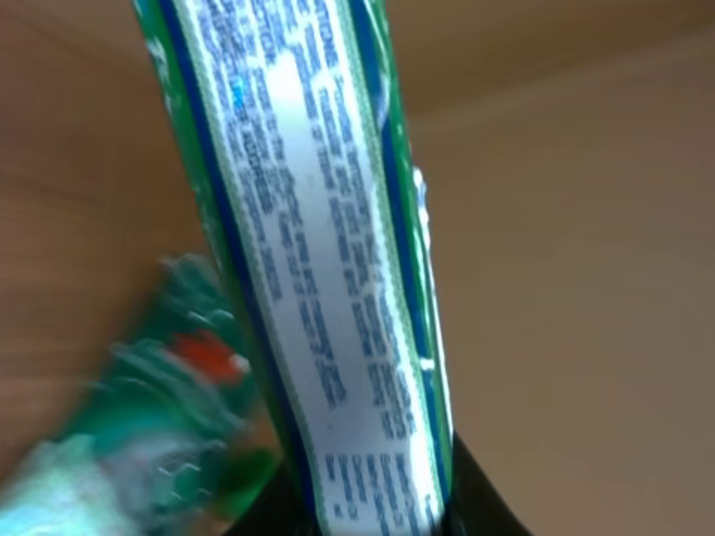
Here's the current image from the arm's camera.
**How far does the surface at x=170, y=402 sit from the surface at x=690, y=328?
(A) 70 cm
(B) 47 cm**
(B)

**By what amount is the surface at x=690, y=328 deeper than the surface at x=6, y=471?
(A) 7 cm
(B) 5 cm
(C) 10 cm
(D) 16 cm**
(D)

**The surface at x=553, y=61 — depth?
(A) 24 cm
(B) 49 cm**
(B)

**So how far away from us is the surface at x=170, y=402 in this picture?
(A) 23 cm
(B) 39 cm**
(B)

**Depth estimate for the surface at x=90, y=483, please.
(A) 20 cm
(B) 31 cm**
(B)

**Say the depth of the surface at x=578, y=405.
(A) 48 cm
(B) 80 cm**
(A)

